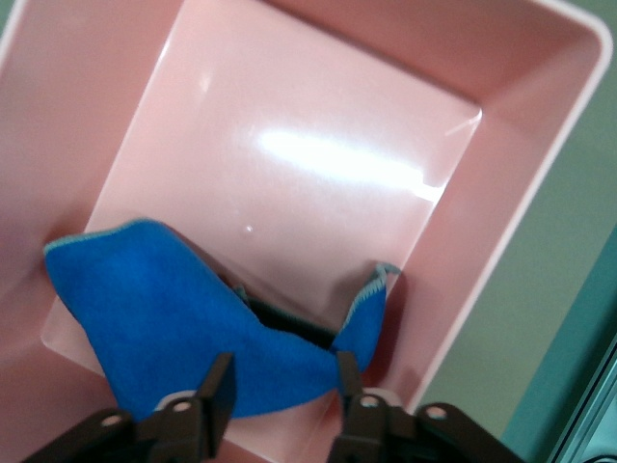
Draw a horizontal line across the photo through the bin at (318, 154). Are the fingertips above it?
no
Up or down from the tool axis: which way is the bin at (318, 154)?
up
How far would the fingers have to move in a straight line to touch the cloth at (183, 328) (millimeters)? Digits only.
83
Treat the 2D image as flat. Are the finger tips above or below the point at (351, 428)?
above
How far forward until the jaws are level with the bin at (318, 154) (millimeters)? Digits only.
106
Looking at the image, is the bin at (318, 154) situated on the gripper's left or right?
right
